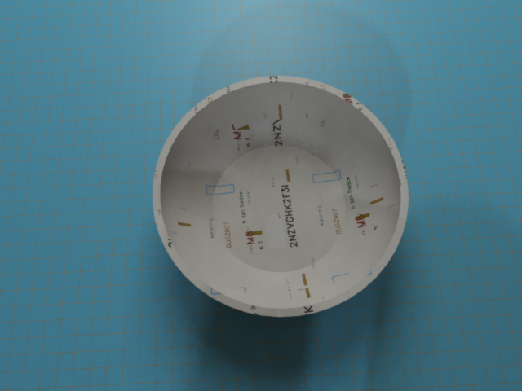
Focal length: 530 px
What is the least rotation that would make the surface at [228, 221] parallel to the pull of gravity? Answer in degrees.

90°.

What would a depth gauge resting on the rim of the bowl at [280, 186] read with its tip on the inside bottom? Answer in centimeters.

3.3 cm.

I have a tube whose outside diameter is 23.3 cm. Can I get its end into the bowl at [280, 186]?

No.

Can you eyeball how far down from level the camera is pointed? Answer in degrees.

71°.

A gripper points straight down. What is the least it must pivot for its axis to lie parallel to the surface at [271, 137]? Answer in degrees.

56°.

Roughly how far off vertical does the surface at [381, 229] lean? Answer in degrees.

33°.

